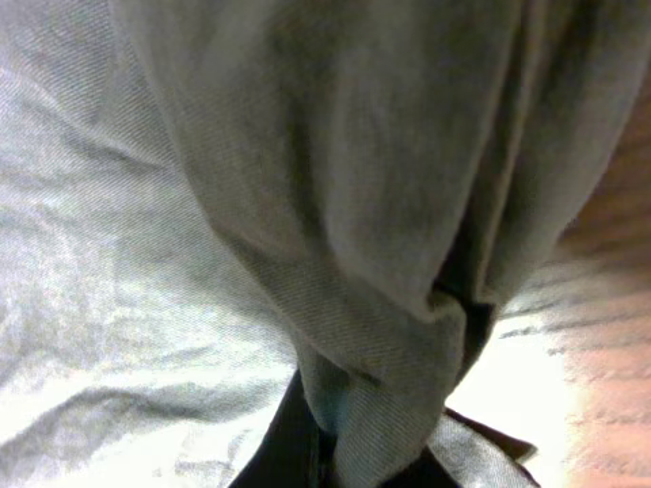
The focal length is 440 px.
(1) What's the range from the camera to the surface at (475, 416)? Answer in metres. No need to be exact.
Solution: 0.10
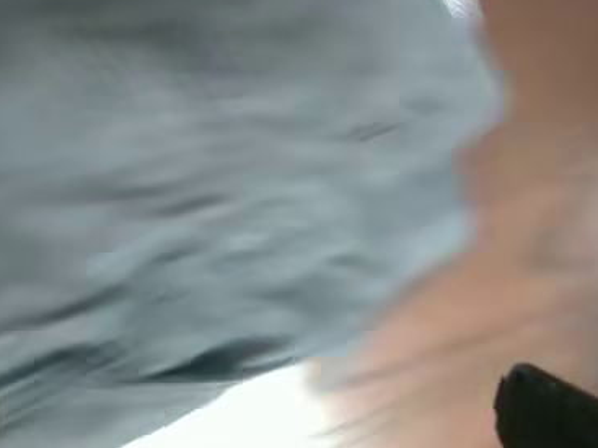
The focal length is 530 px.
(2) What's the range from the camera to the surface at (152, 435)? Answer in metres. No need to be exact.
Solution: 0.25
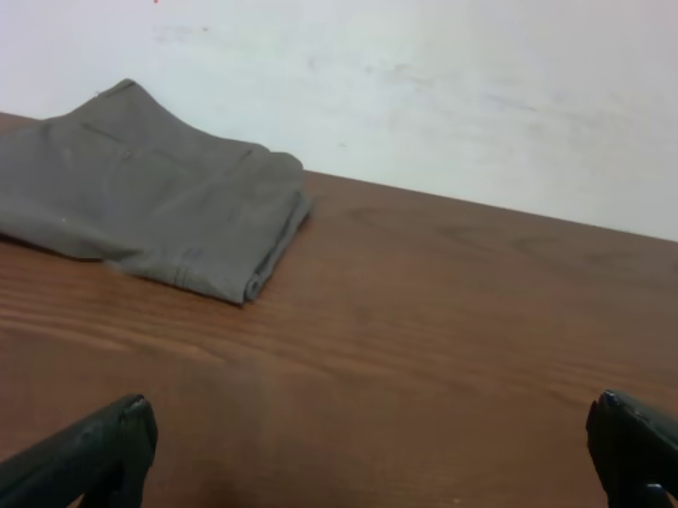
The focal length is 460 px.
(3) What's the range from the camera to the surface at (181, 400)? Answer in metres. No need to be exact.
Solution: 0.28
